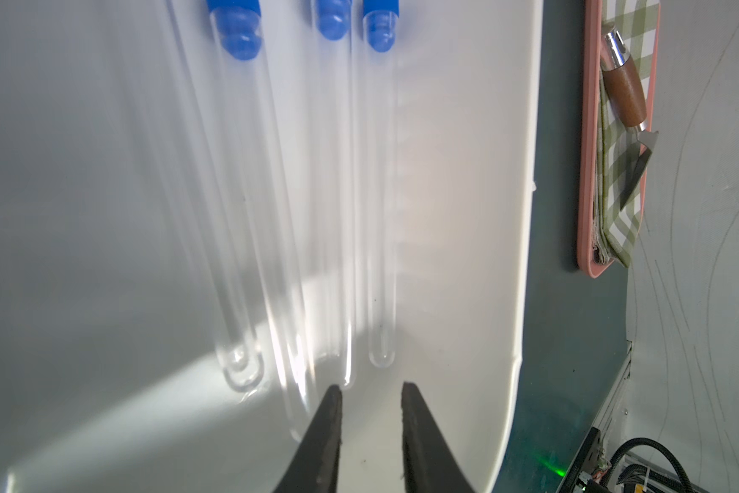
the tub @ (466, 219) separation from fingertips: 0.073 m
